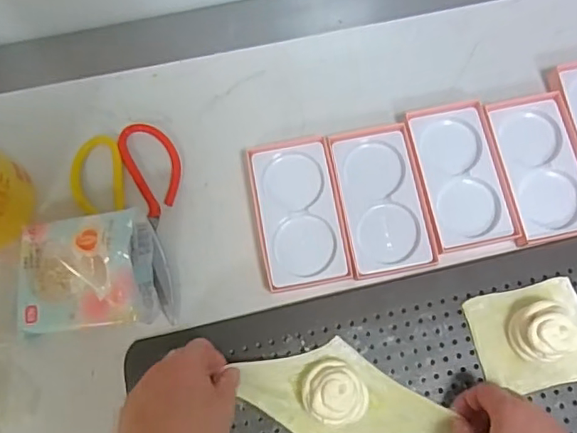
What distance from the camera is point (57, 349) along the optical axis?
537 millimetres

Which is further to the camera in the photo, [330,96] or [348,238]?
[330,96]

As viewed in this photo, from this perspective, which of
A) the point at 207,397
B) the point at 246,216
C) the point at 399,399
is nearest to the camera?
the point at 207,397

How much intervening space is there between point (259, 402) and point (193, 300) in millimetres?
116

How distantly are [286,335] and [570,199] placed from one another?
0.312 m

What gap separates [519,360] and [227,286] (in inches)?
11.30

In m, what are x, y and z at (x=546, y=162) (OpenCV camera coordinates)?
(0.262, -0.055, 0.561)

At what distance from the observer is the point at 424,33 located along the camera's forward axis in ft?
2.014

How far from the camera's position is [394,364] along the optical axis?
52.6 centimetres

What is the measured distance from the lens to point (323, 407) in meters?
0.480

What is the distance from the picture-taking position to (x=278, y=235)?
1.798 feet

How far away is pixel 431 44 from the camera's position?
611 mm

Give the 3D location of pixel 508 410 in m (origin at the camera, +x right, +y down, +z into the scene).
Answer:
(0.172, 0.152, 0.433)

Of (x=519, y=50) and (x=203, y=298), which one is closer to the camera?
(x=203, y=298)

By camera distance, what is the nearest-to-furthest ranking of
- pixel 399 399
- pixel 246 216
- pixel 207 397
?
pixel 207 397 → pixel 399 399 → pixel 246 216

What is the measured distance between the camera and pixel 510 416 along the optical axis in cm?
42.8

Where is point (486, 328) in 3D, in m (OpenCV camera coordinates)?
(0.189, 0.107, 0.527)

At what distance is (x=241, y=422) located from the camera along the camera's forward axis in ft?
1.698

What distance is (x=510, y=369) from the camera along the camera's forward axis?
20.38 inches

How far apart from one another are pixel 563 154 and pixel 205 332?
40.1 cm

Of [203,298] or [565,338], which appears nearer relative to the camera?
[565,338]

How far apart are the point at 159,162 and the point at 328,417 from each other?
305 millimetres

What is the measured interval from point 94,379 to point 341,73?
0.402m
